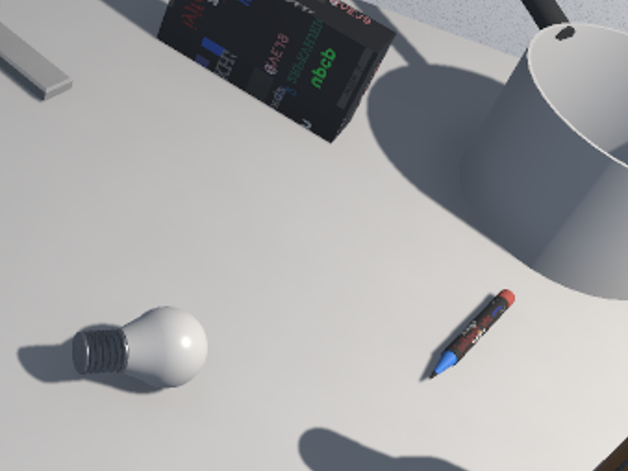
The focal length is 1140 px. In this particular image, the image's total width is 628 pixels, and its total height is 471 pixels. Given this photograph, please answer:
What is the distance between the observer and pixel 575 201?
872mm

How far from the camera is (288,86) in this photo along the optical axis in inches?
36.34

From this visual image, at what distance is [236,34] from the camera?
36.11 inches

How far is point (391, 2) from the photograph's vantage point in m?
1.339

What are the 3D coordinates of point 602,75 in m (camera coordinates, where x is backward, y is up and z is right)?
(-1.017, 0.133, 0.239)

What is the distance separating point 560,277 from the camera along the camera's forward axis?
0.912m

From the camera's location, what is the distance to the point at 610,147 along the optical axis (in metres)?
1.053

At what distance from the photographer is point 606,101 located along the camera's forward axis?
103.2 cm

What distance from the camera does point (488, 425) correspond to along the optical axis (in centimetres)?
77.5

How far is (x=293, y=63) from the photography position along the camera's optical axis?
911 mm

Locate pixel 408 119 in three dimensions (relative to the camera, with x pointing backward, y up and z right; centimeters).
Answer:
(-100.3, 9.7, 7.8)
